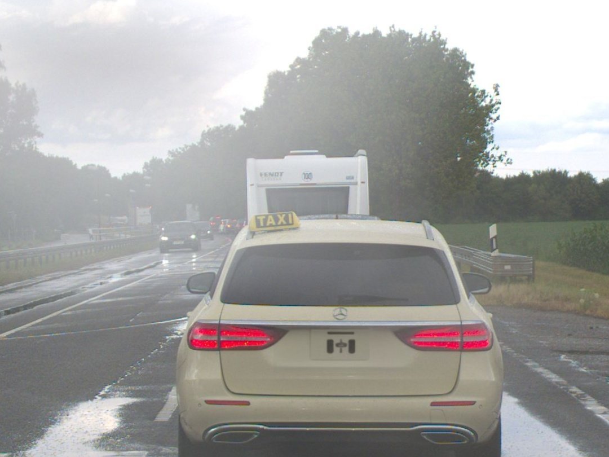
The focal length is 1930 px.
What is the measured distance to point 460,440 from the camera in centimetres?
995

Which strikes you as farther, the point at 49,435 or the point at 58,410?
the point at 58,410

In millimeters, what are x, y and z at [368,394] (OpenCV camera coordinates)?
(332, 855, 10024)

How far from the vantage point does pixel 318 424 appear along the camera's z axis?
390 inches

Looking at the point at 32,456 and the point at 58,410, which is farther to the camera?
the point at 58,410

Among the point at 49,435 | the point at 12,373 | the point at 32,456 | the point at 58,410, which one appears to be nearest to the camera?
the point at 32,456

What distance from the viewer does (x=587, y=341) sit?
2327 cm

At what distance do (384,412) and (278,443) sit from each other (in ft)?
1.90

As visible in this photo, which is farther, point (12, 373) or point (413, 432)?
point (12, 373)

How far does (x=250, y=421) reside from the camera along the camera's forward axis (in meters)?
10.00

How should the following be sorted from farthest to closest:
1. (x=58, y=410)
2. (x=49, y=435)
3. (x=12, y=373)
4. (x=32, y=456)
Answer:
(x=12, y=373) → (x=58, y=410) → (x=49, y=435) → (x=32, y=456)

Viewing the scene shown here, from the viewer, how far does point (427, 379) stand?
10.0m

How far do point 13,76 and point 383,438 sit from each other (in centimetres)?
5320

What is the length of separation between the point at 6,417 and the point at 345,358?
5.39m

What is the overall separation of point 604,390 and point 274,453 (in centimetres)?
709

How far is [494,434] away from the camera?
10022mm

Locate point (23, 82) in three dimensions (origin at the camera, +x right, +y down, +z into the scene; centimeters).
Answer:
(-903, -468, 6208)

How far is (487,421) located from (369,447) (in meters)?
0.64

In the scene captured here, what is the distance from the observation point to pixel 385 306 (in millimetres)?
10014

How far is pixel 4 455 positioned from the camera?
500 inches

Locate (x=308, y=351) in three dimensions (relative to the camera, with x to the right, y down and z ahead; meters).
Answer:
(0.02, 0.63, 9.97)

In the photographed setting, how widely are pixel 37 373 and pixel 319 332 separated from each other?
9313mm

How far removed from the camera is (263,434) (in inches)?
394
